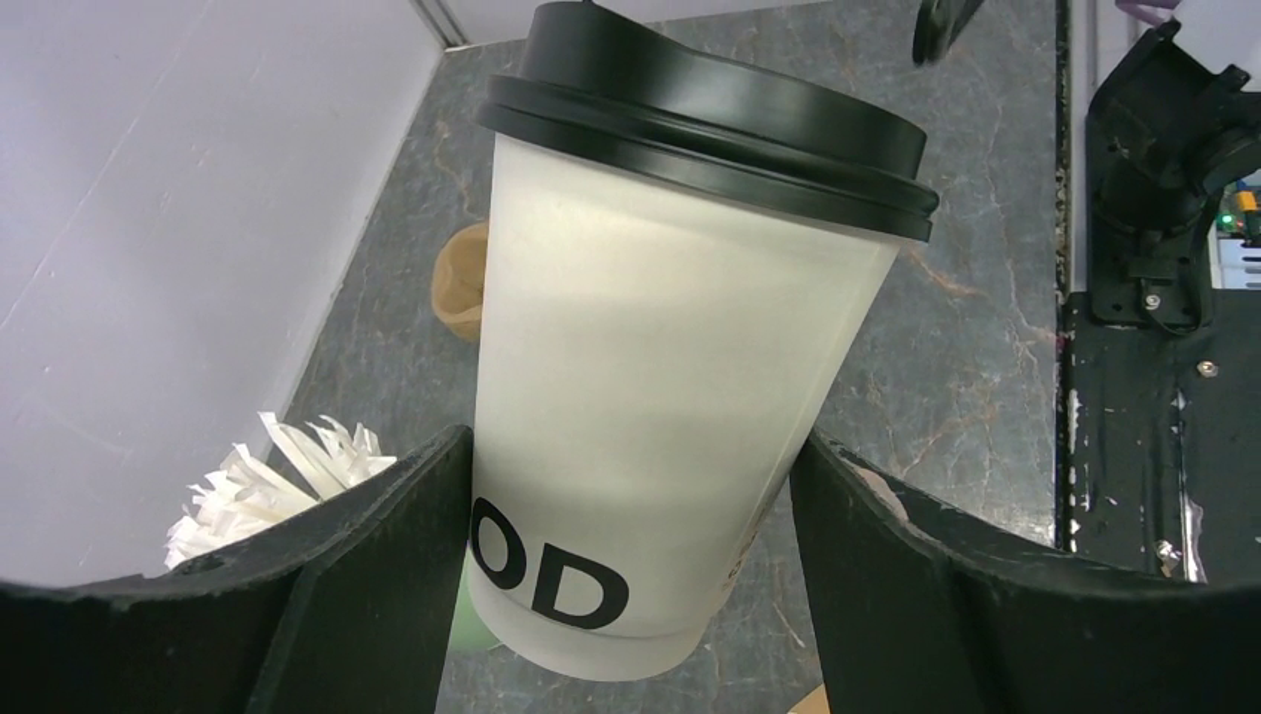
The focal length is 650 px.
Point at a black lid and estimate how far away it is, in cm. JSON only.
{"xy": [641, 104], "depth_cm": 8.9}
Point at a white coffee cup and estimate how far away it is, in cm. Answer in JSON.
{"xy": [675, 304], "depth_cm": 9.7}
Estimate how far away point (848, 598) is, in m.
0.106
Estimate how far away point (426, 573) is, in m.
0.110
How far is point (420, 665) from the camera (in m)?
0.107
